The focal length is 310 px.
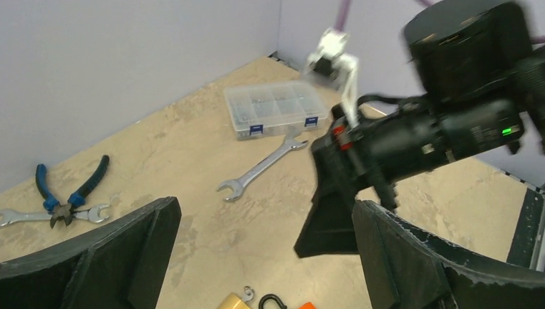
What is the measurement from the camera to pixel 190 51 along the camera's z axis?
2.248 ft

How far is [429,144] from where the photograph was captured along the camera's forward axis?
0.234 metres

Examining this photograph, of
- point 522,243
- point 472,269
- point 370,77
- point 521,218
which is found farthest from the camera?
point 370,77

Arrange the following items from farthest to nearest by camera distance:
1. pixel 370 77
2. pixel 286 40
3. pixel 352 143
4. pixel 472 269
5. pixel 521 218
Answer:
pixel 286 40 > pixel 370 77 > pixel 521 218 > pixel 352 143 > pixel 472 269

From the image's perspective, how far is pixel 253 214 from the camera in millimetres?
518

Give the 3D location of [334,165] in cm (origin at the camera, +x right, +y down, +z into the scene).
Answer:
(4.7, 0.8, 22.8)

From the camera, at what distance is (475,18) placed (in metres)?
0.179

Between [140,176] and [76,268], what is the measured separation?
52.2 cm

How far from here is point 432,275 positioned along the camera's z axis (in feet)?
0.238

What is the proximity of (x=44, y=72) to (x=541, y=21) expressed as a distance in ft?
2.657

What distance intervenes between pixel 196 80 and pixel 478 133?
0.643 m

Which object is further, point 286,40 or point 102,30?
point 286,40

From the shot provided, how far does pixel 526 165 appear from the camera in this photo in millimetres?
632

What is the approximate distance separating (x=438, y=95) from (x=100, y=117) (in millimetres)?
589

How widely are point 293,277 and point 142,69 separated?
1.579 feet

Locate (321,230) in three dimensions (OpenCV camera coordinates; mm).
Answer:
(43, 67, 268)

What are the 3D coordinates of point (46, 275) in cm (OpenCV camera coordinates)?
(-4.8, 2.5, 6.6)

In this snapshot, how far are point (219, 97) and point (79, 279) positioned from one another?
68.9 cm

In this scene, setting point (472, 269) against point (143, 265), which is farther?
point (143, 265)

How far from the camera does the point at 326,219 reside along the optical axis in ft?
0.860

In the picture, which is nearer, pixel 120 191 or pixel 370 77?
pixel 120 191

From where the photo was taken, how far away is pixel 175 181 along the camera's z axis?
1.826 ft

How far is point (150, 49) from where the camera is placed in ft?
1.996
